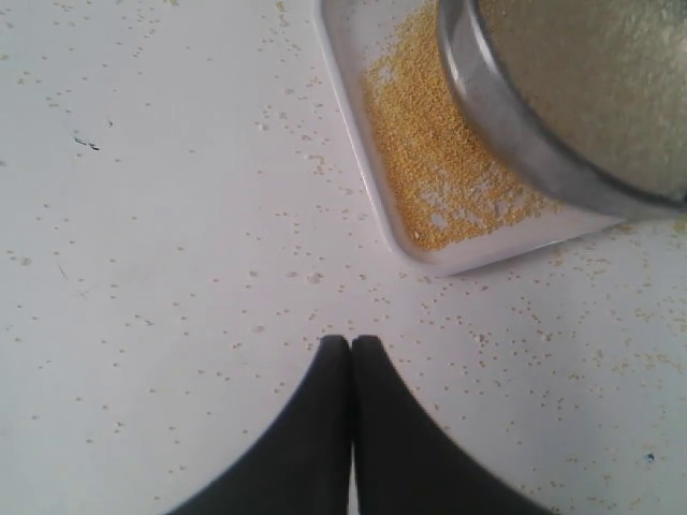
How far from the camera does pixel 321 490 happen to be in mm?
63

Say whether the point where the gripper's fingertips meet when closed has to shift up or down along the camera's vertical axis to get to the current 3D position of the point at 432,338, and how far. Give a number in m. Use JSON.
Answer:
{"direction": "down", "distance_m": 0.027}

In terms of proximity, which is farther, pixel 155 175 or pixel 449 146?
pixel 449 146

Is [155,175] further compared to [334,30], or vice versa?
[334,30]

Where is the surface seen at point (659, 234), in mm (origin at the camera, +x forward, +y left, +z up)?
(337, -200, 0)

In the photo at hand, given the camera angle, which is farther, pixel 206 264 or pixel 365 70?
pixel 365 70

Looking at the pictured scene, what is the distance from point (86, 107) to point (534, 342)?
0.284 meters

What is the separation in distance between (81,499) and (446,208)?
240 mm

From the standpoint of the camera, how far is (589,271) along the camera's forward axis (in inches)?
12.74

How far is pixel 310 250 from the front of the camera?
297mm

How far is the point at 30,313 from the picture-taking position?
26.7cm

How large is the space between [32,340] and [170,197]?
0.097m

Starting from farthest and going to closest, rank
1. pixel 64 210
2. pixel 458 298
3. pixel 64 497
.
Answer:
pixel 458 298, pixel 64 210, pixel 64 497

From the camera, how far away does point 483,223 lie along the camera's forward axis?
0.314m

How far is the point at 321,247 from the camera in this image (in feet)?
0.978

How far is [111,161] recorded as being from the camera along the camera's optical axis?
28.8 centimetres

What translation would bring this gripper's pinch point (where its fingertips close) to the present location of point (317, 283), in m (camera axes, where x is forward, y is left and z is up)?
(0.174, 0.016, 0.004)

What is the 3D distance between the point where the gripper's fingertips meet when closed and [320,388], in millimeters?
30

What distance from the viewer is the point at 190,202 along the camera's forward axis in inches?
11.44

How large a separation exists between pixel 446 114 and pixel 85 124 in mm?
204

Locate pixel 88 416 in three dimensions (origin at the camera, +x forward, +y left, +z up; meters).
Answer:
(0.262, 0.125, -0.090)

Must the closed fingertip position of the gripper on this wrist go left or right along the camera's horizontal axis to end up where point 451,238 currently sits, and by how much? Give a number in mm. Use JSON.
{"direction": "right", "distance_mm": 62}

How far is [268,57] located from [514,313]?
0.209 metres

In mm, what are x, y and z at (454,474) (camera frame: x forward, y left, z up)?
(67, -14, -30)

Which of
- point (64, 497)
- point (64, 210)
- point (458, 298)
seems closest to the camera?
point (64, 497)

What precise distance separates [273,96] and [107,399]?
0.608 ft

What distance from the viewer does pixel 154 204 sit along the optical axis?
28.7 cm
